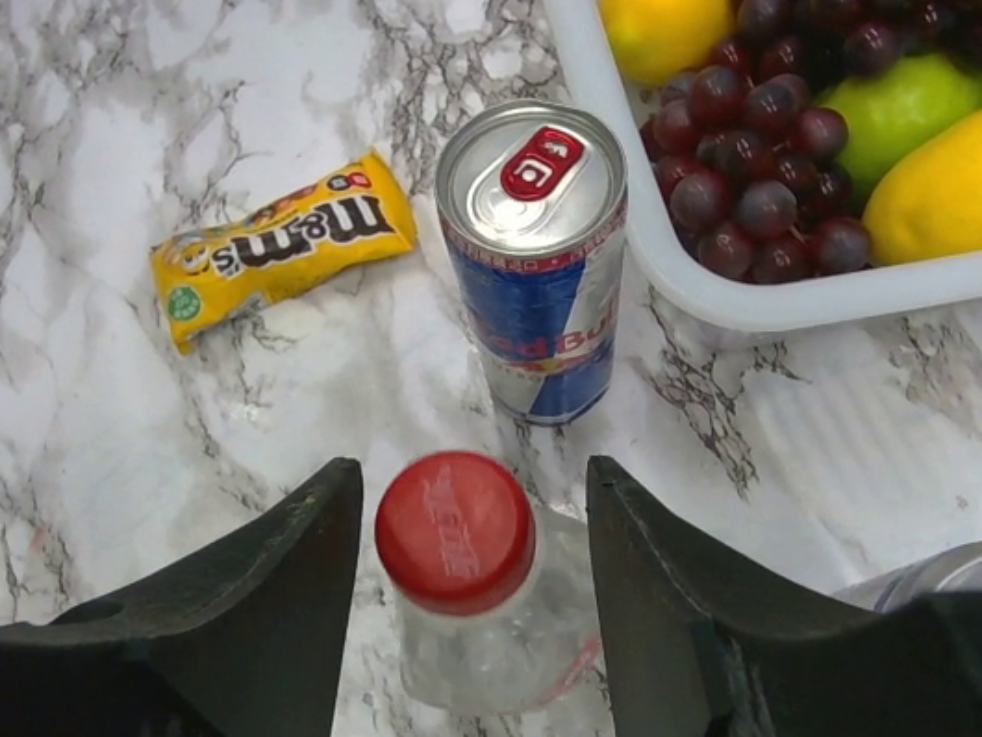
### From where the camera sits, is the yellow candy packet near 223,273 farther or closer than the blue can near 530,199?
farther

### To reach the red cap near 453,515, does the yellow candy packet near 223,273 need to go left or right, judging by the image?
right

### Which side should the gripper move toward to increase its distance from the blue can near 530,199?
left

### Is the direct distance between the bottle near 490,571 and the gripper's fingertips at most 0.58 in?
no

### If someone dragged the red cap near 453,515 to the yellow candy packet near 223,273, would that drag bring the object closer to the camera or farther from it?
farther

### If the robot picked up the yellow candy packet near 223,273, which way would it have to carry it in the image to reach the red cap near 453,515, down or up?
down

### When the bottle near 490,571 is moved to the blue can near 530,199, is the motion up or down in the image?
up

